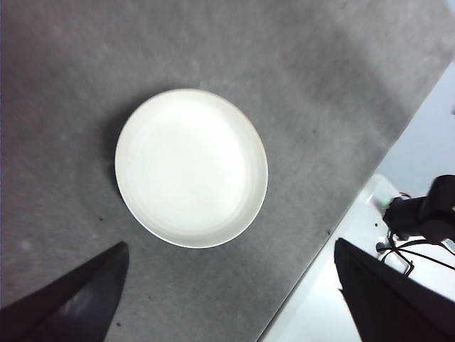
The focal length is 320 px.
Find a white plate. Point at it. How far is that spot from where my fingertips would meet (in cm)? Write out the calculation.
Where the fingertips would meet: pixel (235, 249), depth ~ 12.3 cm
White plate: pixel (192, 171), depth ~ 42.9 cm
Ahead = object depth - fingertip depth = 42.9 - 12.3 = 30.6 cm
Right of the fingertips ~ -5.5 cm
Down from the fingertips ~ -3.0 cm
Straight-line distance = sqrt(ahead**2 + right**2 + down**2) = sqrt(30.6**2 + (-5.5)**2 + (-3.0)**2) = 31.2 cm
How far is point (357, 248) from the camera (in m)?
0.111
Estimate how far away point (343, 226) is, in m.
0.512
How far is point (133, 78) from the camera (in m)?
0.432
